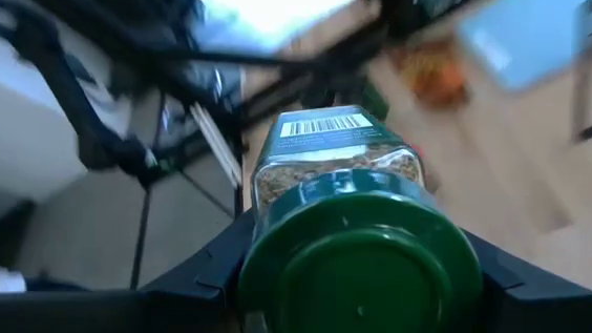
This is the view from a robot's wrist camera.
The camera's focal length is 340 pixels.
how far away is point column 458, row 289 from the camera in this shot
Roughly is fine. 6 centimetres.
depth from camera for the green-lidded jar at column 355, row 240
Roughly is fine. 6 centimetres.
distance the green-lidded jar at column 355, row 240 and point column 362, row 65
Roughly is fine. 54 centimetres.
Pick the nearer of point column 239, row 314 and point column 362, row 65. Point column 239, row 314.
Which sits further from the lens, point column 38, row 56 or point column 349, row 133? Point column 38, row 56.
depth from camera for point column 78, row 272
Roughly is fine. 229 centimetres.
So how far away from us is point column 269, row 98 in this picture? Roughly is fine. 65 centimetres.
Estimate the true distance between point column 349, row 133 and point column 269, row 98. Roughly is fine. 57 centimetres.
